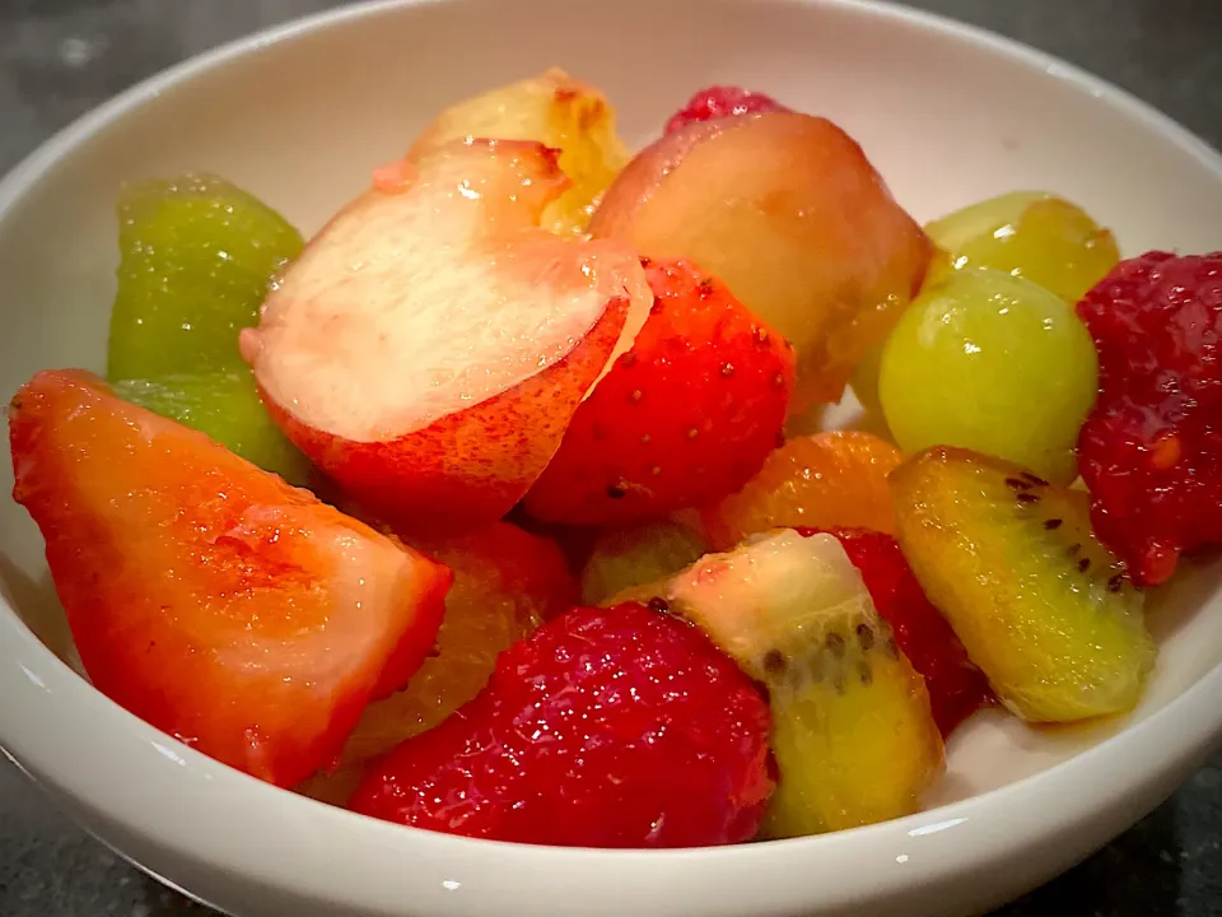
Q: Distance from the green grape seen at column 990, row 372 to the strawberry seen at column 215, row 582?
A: 2.7 inches
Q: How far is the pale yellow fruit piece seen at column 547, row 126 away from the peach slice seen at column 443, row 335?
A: 1.5 inches
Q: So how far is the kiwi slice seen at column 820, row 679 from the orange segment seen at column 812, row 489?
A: 0.9 inches
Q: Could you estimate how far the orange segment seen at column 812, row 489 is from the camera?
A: 6.1 inches
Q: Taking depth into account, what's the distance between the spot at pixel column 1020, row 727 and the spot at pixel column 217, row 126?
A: 4.3 inches
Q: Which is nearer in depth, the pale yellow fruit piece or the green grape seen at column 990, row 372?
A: the green grape
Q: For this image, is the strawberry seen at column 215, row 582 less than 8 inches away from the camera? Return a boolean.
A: true
